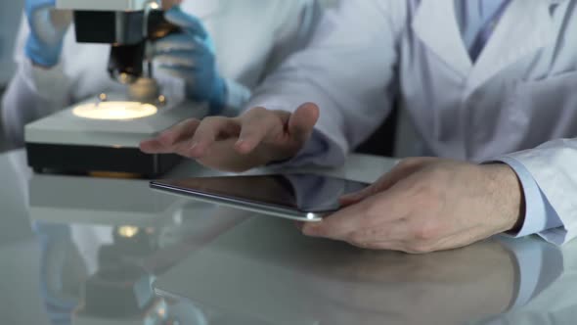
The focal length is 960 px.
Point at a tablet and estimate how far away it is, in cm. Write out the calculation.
Position in the image: (268, 193)
Opposite edges: (151, 185), (364, 187)
Size in the image = sqrt((364 - 151)^2 + (187 - 185)^2) = 213 px
Actual size ≈ 19.9 cm
Distance = focal length * actual size / size in the image = 960 * 19.9 / 213 = 89.7 cm
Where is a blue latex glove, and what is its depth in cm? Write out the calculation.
Position in the image: (192, 60)
Opposite edges: (167, 11), (218, 113)
Size in the image = sqrt((218 - 167)^2 + (113 - 11)^2) = 114 px
Actual size ≈ 16.7 cm
Distance = focal length * actual size / size in the image = 960 * 16.7 / 114 = 140.6 cm
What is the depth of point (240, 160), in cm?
107.3
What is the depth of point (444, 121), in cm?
148.2
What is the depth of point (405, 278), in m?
0.858
